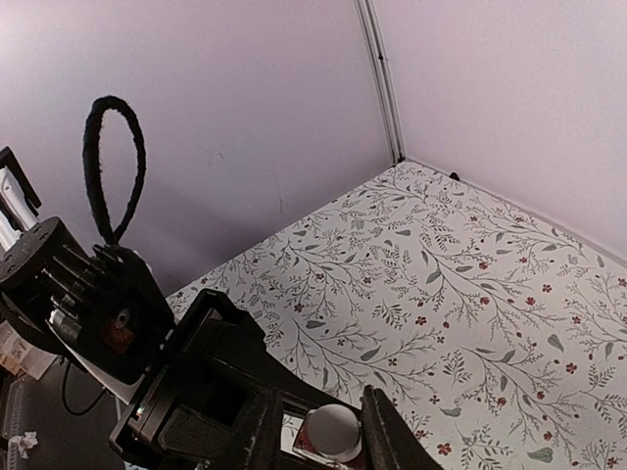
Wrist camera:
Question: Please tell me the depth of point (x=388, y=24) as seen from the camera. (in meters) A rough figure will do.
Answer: 0.66 m

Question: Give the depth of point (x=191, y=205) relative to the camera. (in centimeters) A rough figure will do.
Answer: 70 cm

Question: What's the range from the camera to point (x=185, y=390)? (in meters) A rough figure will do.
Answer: 0.13 m

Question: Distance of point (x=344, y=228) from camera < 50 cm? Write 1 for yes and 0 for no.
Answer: 0

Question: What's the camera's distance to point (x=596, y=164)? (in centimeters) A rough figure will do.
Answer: 40 cm

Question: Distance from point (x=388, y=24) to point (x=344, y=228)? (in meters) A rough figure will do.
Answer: 0.49 m

